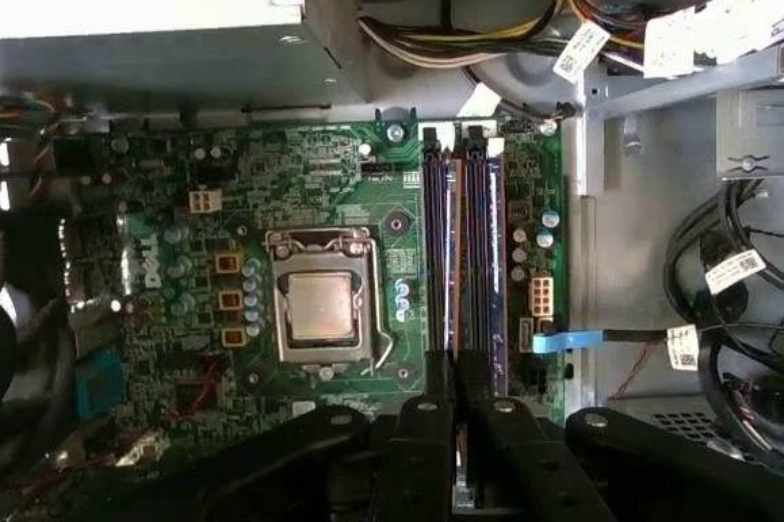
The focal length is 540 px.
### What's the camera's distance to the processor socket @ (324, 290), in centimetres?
25.7

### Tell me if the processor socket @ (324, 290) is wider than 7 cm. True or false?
False

